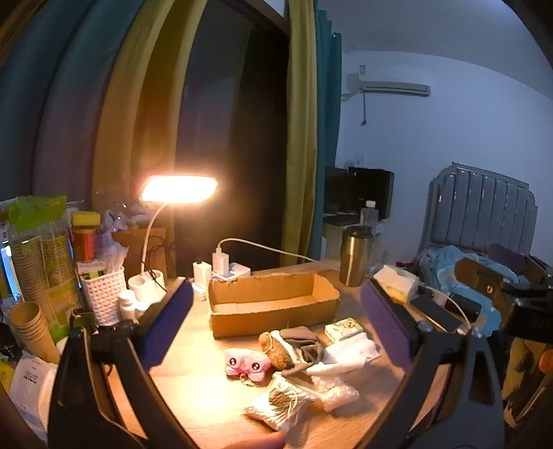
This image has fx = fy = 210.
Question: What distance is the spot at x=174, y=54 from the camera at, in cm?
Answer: 42 cm, roughly.

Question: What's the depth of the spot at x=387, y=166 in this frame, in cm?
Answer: Its depth is about 192 cm.

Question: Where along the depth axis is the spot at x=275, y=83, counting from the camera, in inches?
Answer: Its depth is about 44 in.

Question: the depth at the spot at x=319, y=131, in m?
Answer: I'd say 1.16 m.

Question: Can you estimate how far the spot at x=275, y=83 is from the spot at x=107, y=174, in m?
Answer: ~1.11 m

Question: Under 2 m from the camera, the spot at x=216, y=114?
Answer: yes

